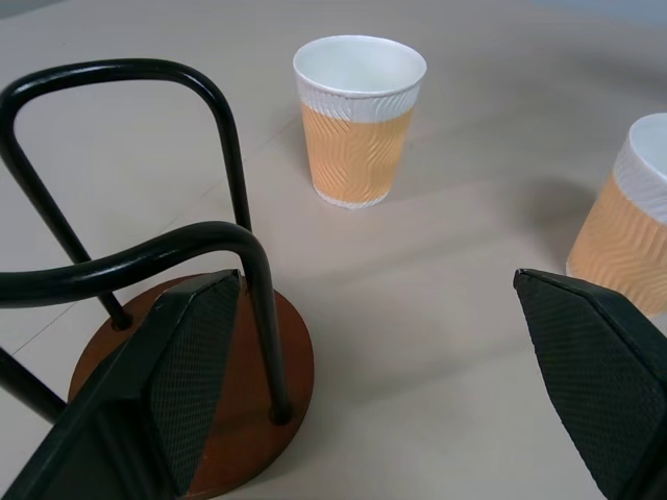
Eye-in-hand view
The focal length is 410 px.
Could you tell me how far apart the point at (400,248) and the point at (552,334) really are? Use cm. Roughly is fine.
16
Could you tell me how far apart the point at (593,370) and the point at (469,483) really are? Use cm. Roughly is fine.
11
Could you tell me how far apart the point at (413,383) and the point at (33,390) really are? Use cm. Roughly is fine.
15
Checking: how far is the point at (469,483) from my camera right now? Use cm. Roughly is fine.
16
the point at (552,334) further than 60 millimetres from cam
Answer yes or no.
Yes.
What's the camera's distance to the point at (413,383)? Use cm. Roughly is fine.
19
